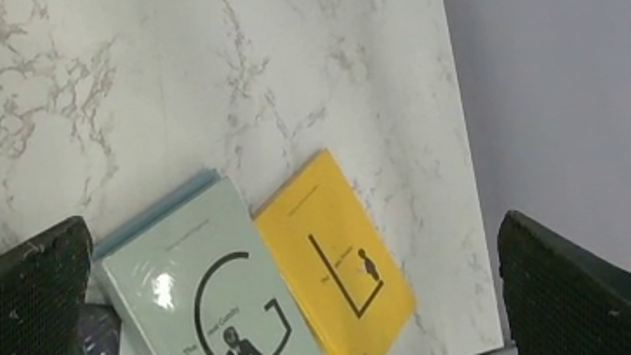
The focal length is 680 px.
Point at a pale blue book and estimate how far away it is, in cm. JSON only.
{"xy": [190, 277], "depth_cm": 56.3}
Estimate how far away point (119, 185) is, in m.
0.577
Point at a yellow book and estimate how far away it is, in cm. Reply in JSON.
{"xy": [352, 291], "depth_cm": 72.0}
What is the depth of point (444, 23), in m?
1.019
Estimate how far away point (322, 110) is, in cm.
77.9
